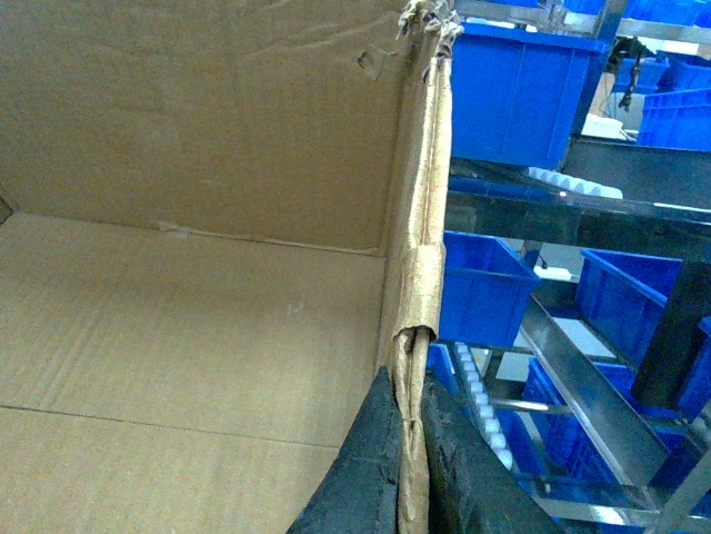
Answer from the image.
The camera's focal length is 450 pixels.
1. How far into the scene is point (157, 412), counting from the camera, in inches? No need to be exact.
10 in
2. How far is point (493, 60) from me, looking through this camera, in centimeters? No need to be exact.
61 cm
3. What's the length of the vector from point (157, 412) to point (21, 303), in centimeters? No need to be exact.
13 cm
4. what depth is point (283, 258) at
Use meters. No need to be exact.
0.33 m
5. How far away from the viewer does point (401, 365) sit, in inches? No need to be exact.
4 in
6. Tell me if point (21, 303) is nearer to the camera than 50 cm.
yes
